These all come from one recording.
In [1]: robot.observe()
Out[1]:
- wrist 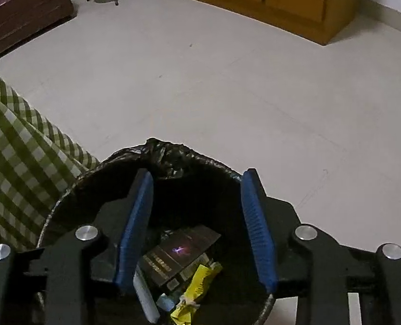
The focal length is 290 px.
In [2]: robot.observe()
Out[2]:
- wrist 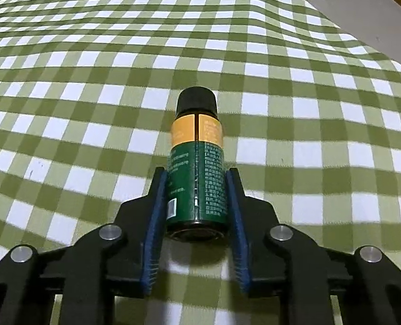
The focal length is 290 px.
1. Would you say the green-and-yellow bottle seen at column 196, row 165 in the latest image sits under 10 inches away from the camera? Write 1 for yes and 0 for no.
1
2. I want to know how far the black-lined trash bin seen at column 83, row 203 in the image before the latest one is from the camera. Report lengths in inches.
10.7 inches
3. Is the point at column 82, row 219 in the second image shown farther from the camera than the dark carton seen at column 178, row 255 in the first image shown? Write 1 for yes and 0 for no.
0
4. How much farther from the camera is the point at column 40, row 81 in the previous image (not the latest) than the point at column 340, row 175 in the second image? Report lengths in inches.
40.6 inches
